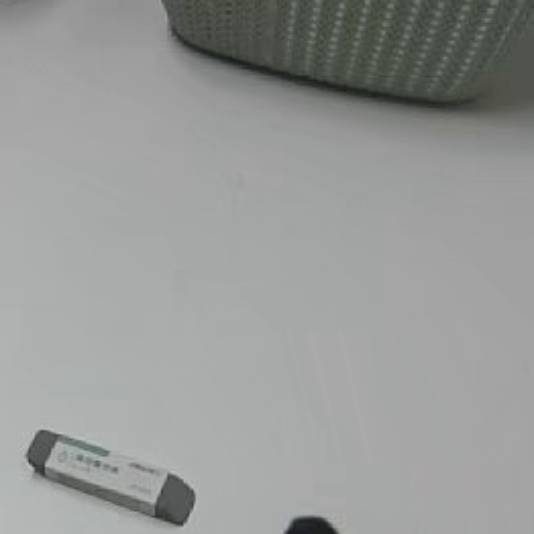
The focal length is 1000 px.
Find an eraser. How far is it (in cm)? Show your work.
Location: (113, 473)
Opposite edges: (30, 448), (195, 507)
Size in the image = √((195 - 30)² + (507 - 448)²) = 175 px
Actual size ≈ 6.4 cm
Depth = focal length × actual size / size in the image = 1000 × 6.4 / 175 = 36.6 cm
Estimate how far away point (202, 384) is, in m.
0.391
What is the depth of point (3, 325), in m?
0.403
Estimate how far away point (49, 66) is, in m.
0.493
